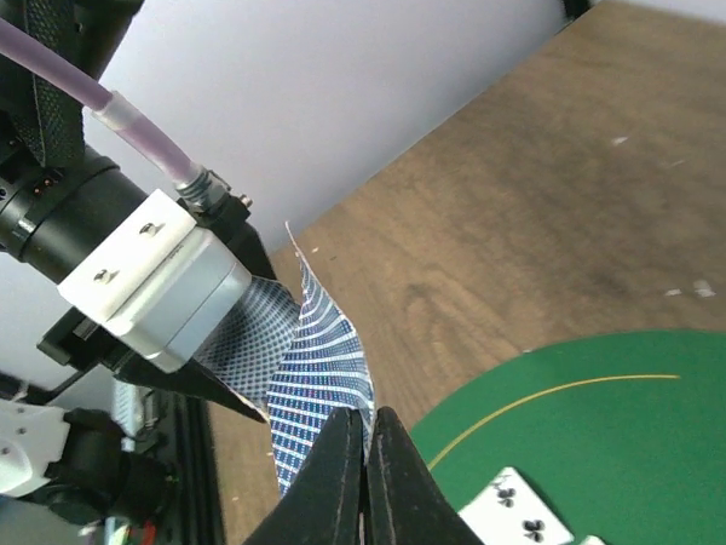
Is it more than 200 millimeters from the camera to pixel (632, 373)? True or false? true
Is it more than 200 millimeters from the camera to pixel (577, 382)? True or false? true
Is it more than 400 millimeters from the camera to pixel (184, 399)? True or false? true
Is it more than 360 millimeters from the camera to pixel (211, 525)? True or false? true
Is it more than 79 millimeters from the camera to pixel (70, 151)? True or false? true
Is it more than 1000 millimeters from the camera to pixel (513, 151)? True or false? false
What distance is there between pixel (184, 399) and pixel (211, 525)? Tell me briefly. Estimated: 159 millimeters.
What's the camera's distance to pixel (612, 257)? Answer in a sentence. Pixel (612, 257) sits about 407 millimeters away.
